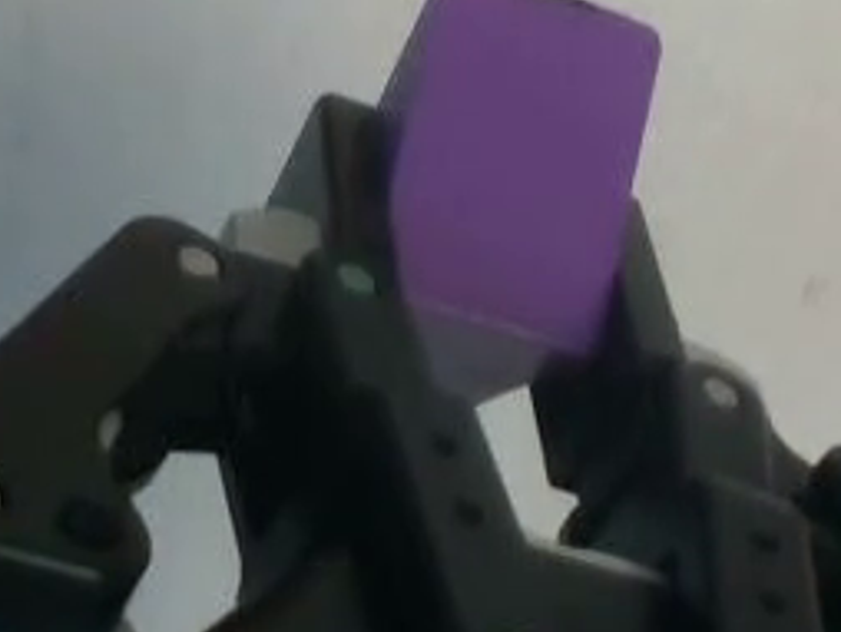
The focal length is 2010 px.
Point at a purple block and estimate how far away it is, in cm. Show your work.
Location: (518, 90)
Edges: (395, 165), (628, 211)
Apparent size = sqrt((628 - 395)^2 + (211 - 165)^2) = 237 px
Physical size: about 2.6 cm
Depth = focal length * physical size / apparent size = 2010 * 2.6 / 237 = 22.1 cm
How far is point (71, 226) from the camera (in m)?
0.40
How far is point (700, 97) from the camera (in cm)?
38.0
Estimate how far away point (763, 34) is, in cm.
37.3
